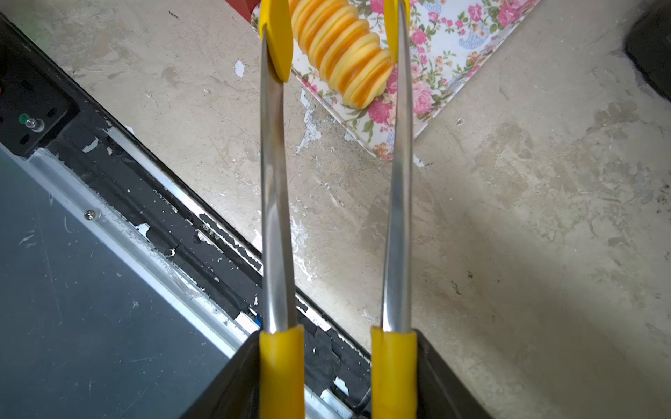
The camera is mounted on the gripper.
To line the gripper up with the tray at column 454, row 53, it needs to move 5.4 inches to the right.
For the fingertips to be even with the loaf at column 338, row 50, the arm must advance 7.9 inches.
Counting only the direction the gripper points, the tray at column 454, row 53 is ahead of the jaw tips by 10.1 inches.
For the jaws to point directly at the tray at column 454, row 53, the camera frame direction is up.
